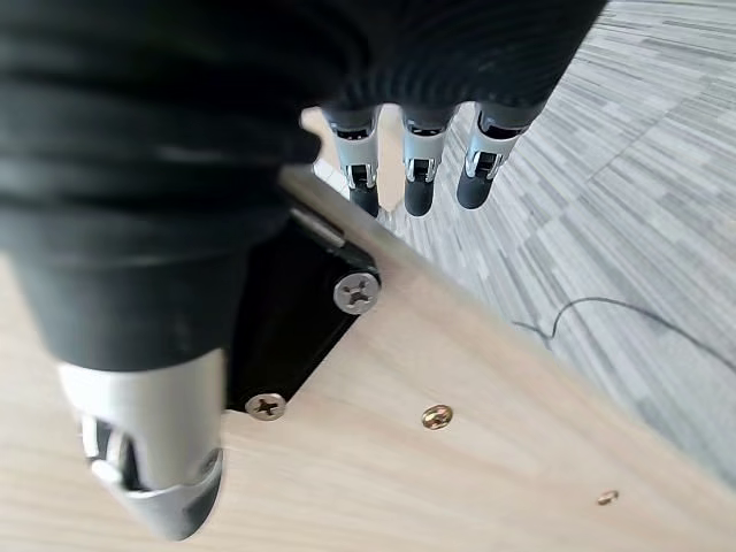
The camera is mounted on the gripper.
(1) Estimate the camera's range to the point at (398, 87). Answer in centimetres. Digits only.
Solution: 7.3
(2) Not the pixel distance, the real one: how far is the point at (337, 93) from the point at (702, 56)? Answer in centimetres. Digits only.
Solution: 147.2
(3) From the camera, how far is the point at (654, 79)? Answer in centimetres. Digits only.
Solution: 107.7
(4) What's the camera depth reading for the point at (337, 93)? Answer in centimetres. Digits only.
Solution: 6.1
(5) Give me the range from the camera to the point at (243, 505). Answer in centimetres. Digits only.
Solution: 12.5
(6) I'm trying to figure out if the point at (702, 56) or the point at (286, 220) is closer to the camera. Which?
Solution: point at (286, 220)
